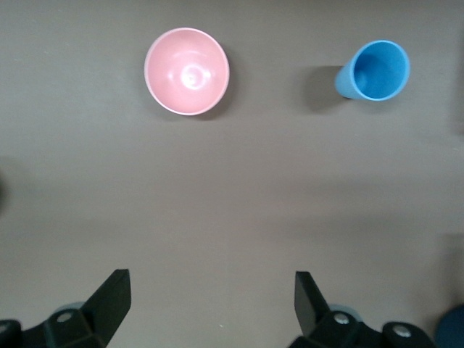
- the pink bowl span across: 13.3 cm.
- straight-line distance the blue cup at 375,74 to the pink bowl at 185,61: 31.8 cm.
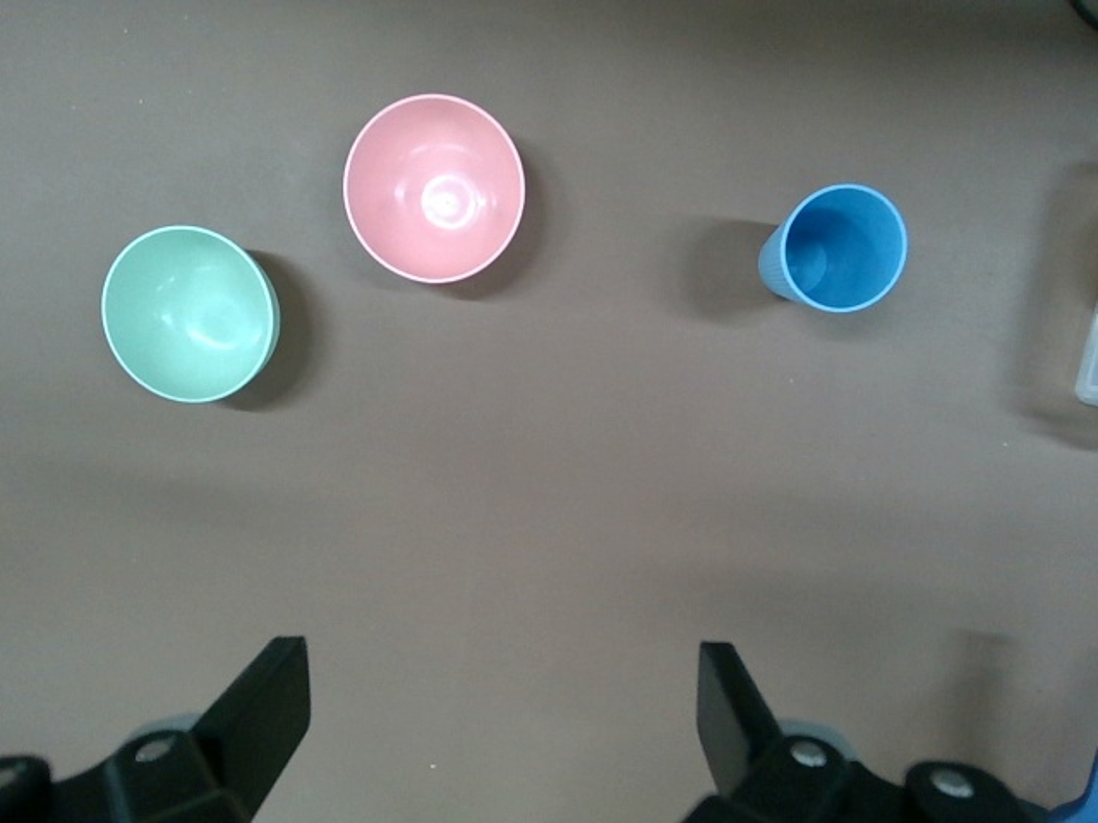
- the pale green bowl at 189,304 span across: 13.0 cm.
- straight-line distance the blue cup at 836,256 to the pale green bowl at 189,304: 51.6 cm.
